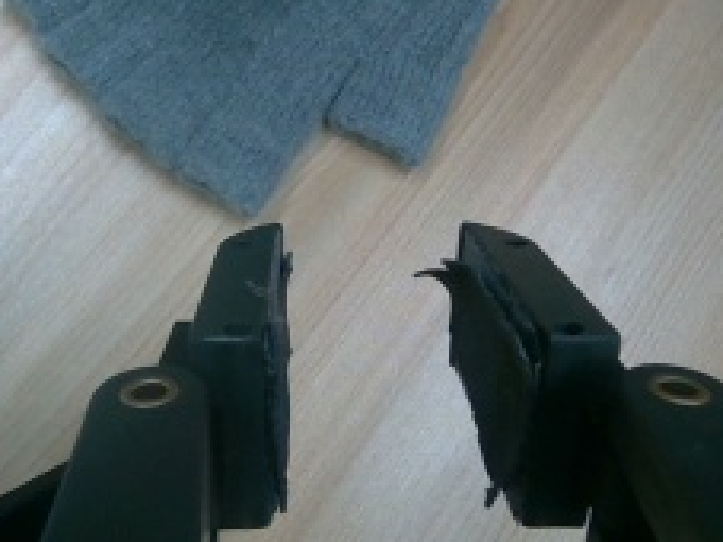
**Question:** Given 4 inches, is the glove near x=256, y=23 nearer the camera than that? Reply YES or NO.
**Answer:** NO

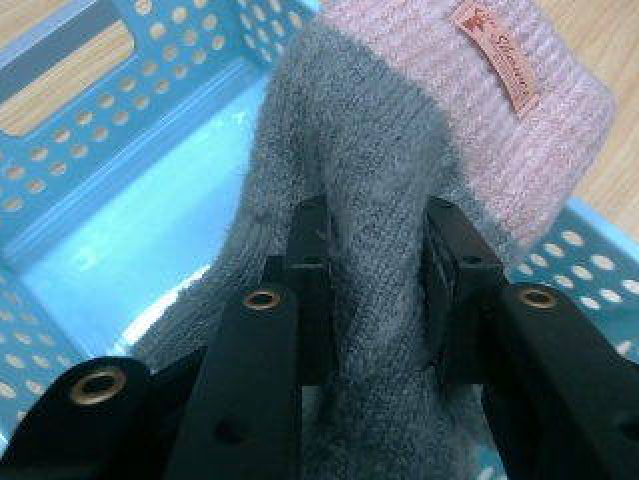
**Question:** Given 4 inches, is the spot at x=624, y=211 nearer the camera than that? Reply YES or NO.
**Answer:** NO

